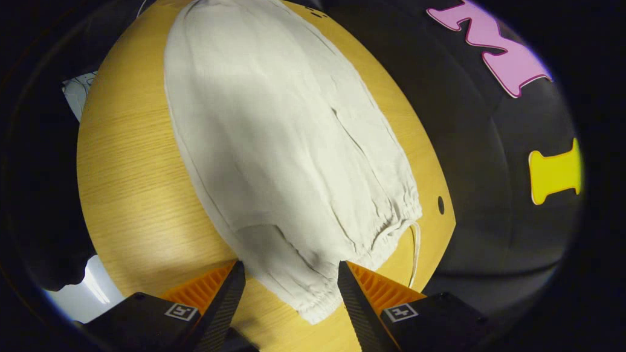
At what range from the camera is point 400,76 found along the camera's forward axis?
1.693ft

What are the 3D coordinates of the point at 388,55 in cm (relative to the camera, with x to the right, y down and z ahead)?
(26.9, -46.1, 50.2)

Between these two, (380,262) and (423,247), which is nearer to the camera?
(380,262)

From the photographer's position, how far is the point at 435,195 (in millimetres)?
451

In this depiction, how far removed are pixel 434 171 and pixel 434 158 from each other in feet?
0.207

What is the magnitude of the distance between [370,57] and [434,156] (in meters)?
0.404

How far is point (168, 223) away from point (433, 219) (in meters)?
0.518

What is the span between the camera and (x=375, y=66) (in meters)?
0.475

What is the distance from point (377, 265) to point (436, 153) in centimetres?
49.3

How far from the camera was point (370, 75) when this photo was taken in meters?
0.418

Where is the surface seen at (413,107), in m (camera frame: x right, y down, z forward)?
(0.334, -0.253, 0.540)

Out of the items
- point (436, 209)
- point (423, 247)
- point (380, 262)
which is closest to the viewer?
point (380, 262)

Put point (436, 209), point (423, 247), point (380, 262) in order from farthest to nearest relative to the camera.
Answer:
1. point (436, 209)
2. point (423, 247)
3. point (380, 262)

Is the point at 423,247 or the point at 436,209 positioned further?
the point at 436,209

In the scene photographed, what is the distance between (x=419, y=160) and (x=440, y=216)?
0.635ft

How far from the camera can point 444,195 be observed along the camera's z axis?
0.506m

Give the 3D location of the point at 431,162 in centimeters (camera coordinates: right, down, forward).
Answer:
(35.3, -4.8, 49.4)

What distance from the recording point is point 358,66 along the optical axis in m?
0.401

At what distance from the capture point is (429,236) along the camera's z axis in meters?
0.379

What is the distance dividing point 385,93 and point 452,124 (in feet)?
0.789

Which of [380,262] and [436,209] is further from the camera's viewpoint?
[436,209]

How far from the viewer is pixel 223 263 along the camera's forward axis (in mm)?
127

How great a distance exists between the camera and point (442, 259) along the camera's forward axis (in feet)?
1.632
